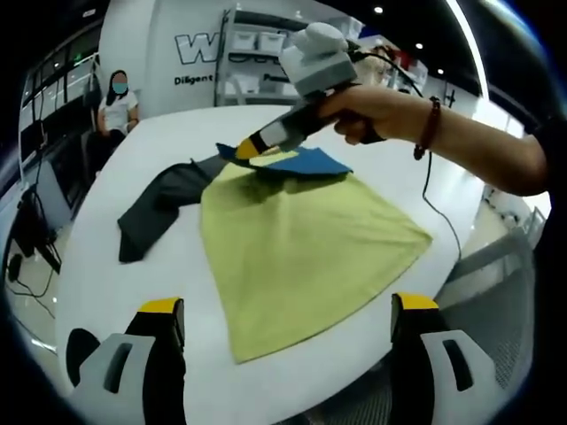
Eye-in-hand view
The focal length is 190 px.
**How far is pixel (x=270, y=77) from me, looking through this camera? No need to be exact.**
approx. 89 inches

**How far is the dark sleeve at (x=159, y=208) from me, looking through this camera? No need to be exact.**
approx. 10 inches

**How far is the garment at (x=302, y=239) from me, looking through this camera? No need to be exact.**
approx. 10 inches

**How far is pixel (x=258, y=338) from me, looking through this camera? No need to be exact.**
approx. 6 inches

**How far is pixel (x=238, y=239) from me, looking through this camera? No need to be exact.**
approx. 9 inches

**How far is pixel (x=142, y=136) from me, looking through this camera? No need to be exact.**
approx. 20 inches

